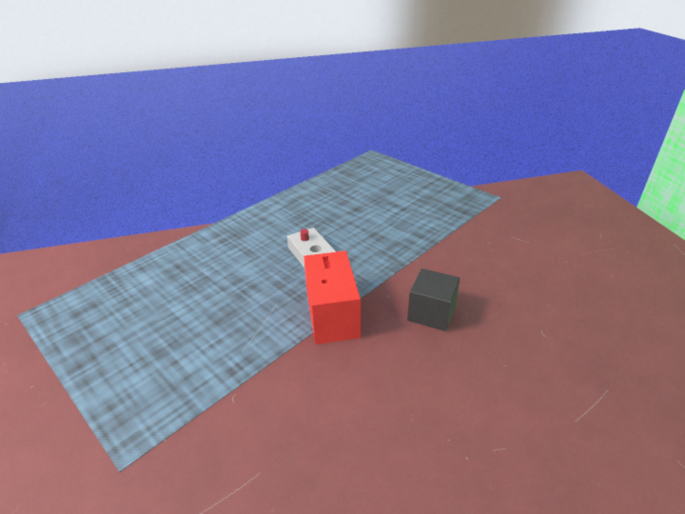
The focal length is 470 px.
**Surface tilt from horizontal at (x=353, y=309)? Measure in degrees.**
90°

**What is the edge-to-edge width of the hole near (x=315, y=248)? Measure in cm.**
1.2 cm

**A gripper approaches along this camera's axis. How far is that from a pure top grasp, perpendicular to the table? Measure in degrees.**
53°

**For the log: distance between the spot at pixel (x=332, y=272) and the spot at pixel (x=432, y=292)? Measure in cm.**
8.3 cm

